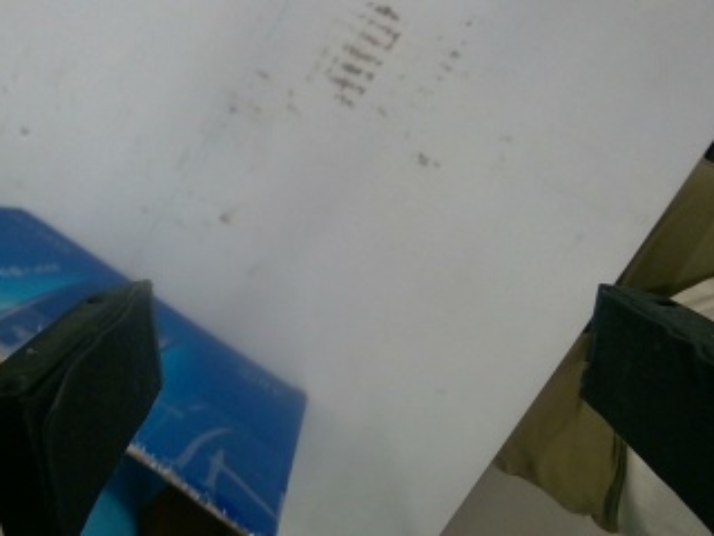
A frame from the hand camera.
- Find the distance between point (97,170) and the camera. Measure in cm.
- 32.9 centimeters
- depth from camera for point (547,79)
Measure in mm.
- 345 millimeters
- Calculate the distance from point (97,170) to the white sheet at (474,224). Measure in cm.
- 26.9 centimeters
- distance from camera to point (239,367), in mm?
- 318 millimeters
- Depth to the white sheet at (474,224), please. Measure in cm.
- 34.8 centimeters
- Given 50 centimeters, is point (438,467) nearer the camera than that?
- yes
